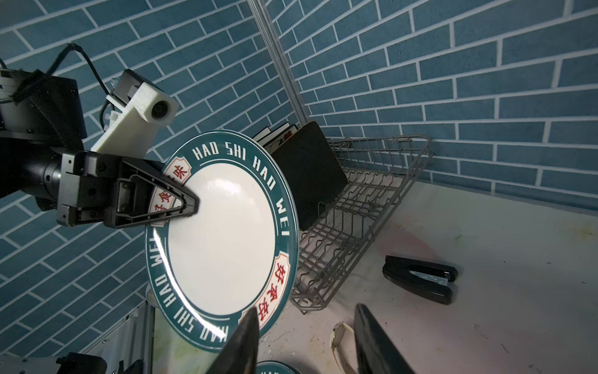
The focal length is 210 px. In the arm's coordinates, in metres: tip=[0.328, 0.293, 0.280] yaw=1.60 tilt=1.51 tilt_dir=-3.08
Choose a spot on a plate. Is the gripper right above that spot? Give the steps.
Plate: at (226, 232)
Where the gripper would land: below the image
Error right in the image ≈ -0.083 m
Error up in the image ≈ 0.098 m
Image right, in the arm's axes = (cos(yaw), sin(yaw)) = (cos(1.60), sin(1.60)) = (-0.029, 1.000)
Image up, in the arm's axes = (-sin(yaw), cos(yaw)) = (-1.000, -0.029)
Move = error right * image right + error up * image up = -0.083 * (-0.029, 1.000) + 0.098 * (-1.000, -0.029) = (-0.096, -0.086) m
Target = tip + move = (0.328, 0.293) + (-0.096, -0.086) = (0.232, 0.207) m
Length of the move = sqrt((-0.096)^2 + (-0.086)^2) = 0.129 m
Lined up (within 0.02 m)? 0.129 >= 0.02, so no
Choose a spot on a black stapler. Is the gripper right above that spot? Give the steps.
Black stapler: at (420, 281)
Where the gripper would land: below the image
Error right in the image ≈ 0.094 m
Error up in the image ≈ 0.162 m
Image right, in the arm's axes = (cos(yaw), sin(yaw)) = (cos(1.60), sin(1.60)) = (-0.029, 1.000)
Image up, in the arm's axes = (-sin(yaw), cos(yaw)) = (-1.000, -0.029)
Move = error right * image right + error up * image up = 0.094 * (-0.029, 1.000) + 0.162 * (-1.000, -0.029) = (-0.165, 0.089) m
Target = tip + move = (0.328, 0.293) + (-0.165, 0.089) = (0.163, 0.382) m
Length of the move = sqrt((-0.165)^2 + 0.089^2) = 0.187 m
Lined up (within 0.02 m)? 0.187 >= 0.02, so no
